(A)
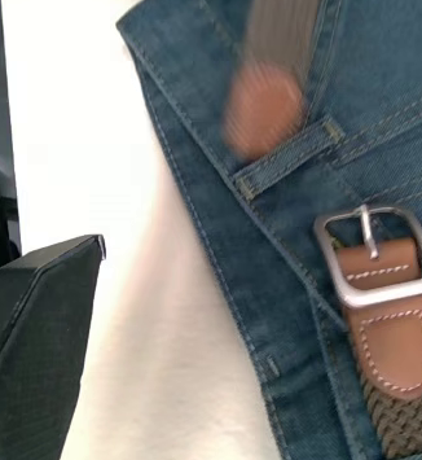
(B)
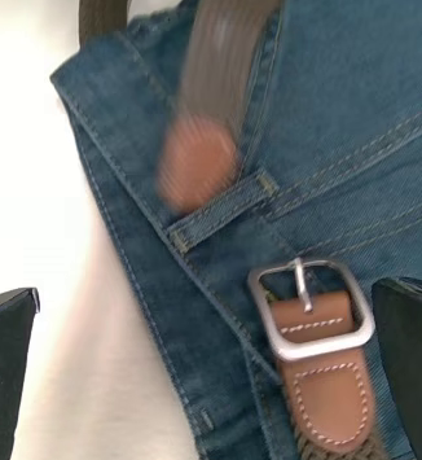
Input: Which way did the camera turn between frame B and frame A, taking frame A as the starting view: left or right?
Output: Right.
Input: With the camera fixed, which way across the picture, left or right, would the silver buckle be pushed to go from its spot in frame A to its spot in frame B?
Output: Left.
